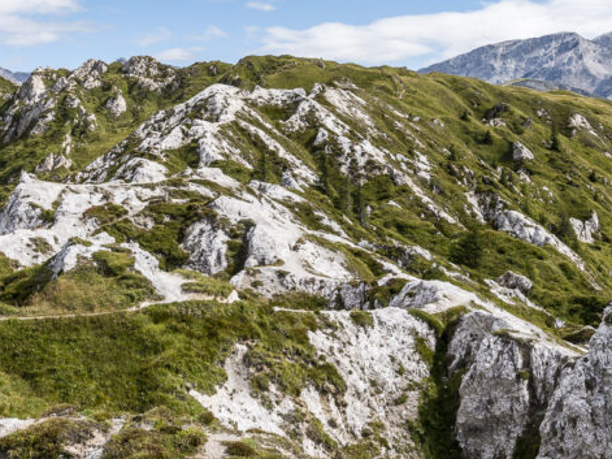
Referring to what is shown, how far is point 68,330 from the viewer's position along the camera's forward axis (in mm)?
55407

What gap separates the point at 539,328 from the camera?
251 ft

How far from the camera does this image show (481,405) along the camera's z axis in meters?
57.9

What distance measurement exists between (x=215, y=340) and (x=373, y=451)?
16.0 metres

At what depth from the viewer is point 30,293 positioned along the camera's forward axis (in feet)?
217

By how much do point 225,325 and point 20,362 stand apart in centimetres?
1526

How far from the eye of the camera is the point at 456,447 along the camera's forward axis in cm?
5712

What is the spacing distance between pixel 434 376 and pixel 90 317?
31.7 meters

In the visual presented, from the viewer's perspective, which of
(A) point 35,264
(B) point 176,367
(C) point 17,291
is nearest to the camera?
(B) point 176,367

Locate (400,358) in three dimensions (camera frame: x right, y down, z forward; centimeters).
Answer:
(981, 1280, 6245)

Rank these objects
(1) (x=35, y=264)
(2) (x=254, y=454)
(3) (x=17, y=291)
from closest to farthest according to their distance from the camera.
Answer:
1. (2) (x=254, y=454)
2. (3) (x=17, y=291)
3. (1) (x=35, y=264)

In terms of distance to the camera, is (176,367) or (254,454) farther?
(176,367)

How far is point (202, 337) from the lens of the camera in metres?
54.8

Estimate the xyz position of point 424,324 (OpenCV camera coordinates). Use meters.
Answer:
(12.96, 10.22, 66.58)

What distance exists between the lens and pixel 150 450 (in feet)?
109

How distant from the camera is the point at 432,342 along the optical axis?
214 feet

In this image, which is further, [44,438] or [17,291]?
[17,291]

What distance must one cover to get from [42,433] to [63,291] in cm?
2773

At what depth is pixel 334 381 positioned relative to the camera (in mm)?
57085

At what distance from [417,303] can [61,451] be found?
4565 cm

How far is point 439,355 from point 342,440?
16.1m

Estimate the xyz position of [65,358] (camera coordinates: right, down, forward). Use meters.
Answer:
(-17.75, 9.99, 53.00)
